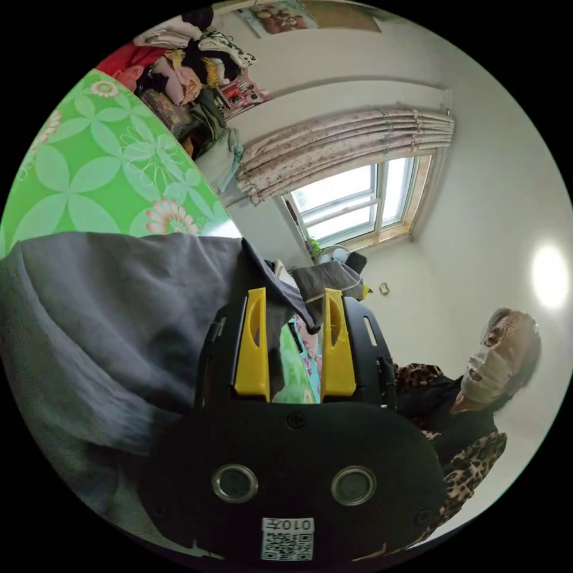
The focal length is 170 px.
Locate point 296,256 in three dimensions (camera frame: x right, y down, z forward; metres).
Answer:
(0.130, -0.567, 2.631)

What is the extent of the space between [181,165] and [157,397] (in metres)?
0.289

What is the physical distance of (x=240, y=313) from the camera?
0.313ft

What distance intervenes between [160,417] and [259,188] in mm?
1611

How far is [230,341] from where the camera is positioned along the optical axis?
80mm

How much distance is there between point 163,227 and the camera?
5.24 inches

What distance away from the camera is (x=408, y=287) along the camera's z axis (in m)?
2.422

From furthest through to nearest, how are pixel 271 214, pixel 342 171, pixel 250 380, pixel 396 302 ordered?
pixel 396 302, pixel 271 214, pixel 342 171, pixel 250 380

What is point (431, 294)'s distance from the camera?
7.338 ft

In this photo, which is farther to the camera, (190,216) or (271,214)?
(271,214)

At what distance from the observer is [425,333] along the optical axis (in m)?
2.142

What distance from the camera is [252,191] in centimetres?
131.6

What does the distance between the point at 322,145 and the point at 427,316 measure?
9.213 ft

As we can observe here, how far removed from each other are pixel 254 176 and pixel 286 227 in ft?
3.050

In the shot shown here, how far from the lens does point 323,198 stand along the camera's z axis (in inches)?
80.44

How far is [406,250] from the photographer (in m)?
2.570

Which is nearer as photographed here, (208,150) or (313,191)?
(208,150)

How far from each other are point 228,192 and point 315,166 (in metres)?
0.832

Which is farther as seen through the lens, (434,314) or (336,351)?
(434,314)

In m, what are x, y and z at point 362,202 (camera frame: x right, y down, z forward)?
(1.068, -1.300, 2.091)

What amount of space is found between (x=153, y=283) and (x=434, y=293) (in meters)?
3.348

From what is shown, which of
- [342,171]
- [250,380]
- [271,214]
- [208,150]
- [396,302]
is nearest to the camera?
[250,380]

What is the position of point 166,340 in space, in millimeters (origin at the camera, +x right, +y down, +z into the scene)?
(-91, 35, 102)
